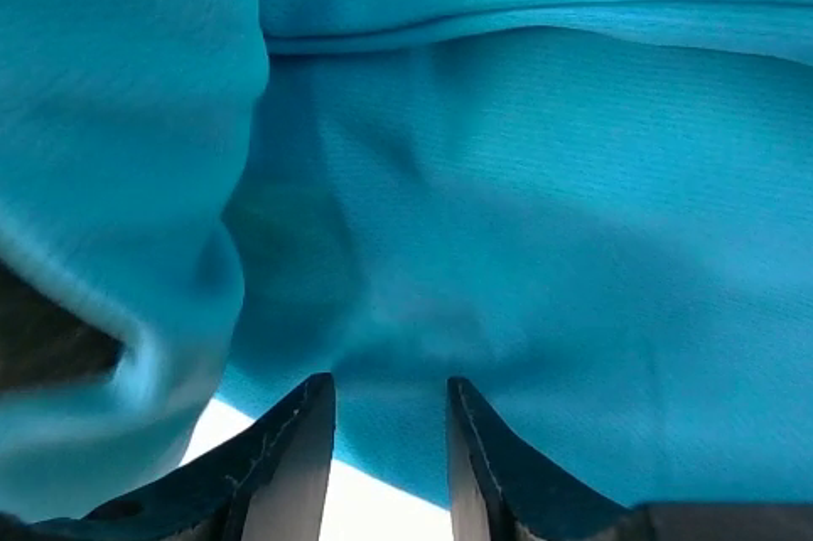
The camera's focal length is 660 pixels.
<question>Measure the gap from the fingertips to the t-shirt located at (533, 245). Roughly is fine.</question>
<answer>around 2 inches</answer>
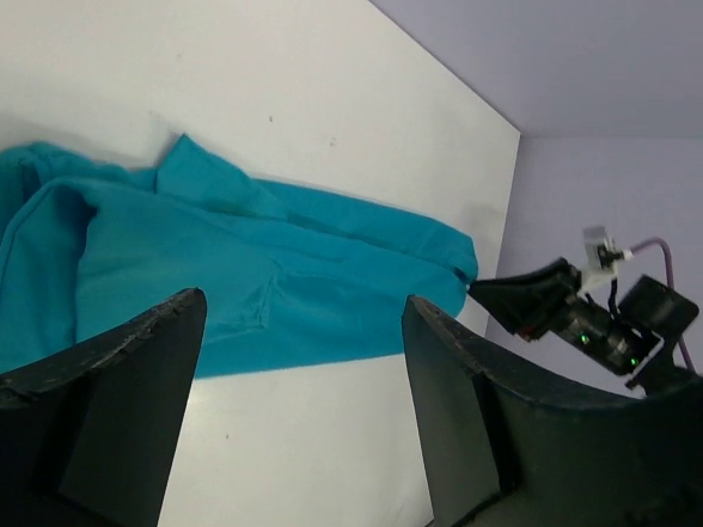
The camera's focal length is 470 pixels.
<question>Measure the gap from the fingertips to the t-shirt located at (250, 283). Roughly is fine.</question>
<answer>around 8 inches</answer>
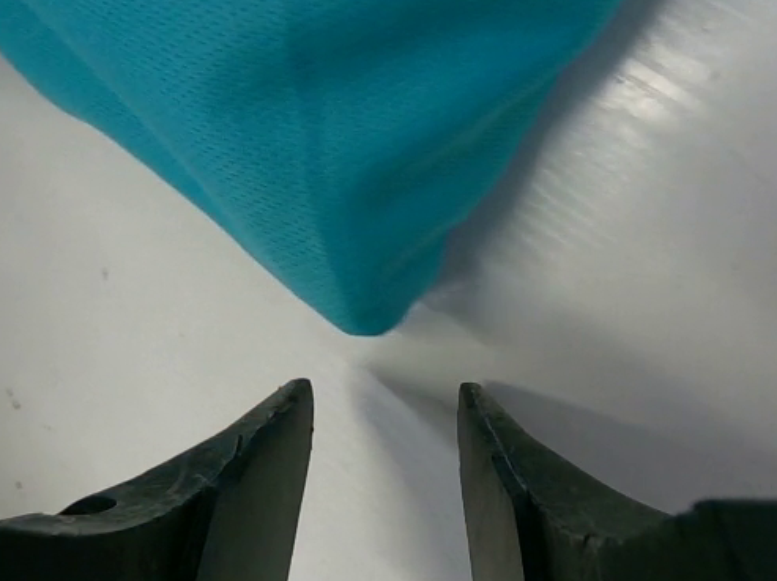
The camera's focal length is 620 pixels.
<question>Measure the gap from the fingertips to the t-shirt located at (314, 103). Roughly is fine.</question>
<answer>around 3 inches</answer>
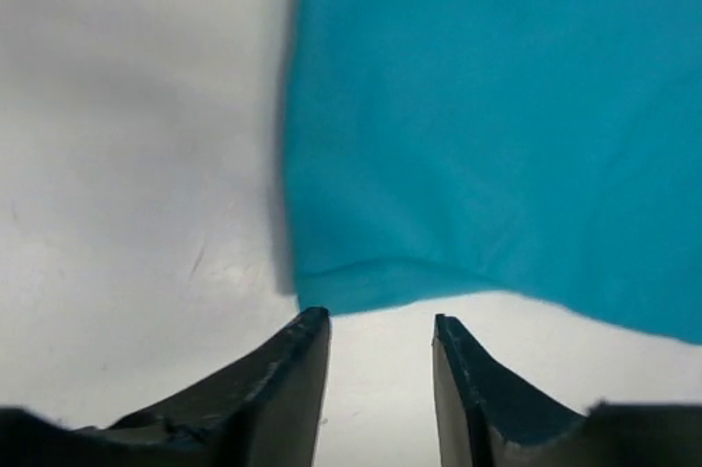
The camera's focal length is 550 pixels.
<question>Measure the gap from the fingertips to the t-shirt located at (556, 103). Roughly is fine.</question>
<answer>around 7 inches</answer>
